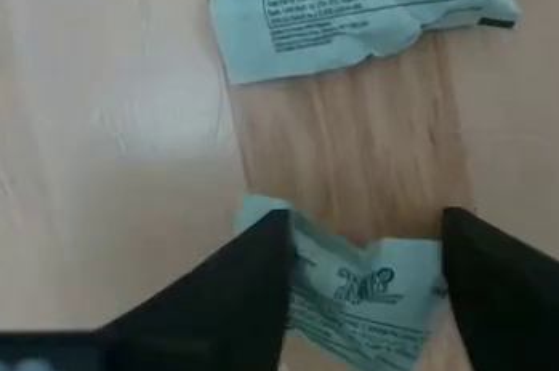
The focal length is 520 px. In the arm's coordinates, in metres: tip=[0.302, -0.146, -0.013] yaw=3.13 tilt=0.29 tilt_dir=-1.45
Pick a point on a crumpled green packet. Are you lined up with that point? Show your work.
Crumpled green packet: pixel (349, 304)
Where the gripper would land: (371, 235)
Error right in the picture: about -0.005 m
Error up in the picture: about -0.013 m
Picture right, in the arm's axes = (cos(yaw), sin(yaw)) = (cos(3.13), sin(3.13)) = (-1.000, 0.012)
Picture up, in the arm's axes = (-sin(yaw), cos(yaw)) = (-0.012, -1.000)
Move = error right * picture right + error up * picture up = -0.005 * (-1.000, 0.012) + (-0.013) * (-0.012, -1.000) = (0.005, 0.013) m
New position = tip + move = (0.302, -0.146) + (0.005, 0.013) = (0.307, -0.133) m
Length of the move = sqrt(0.005^2 + 0.013^2) = 0.014 m
Lined up (within 0.02 m)? 0.014 < 0.02, so yes
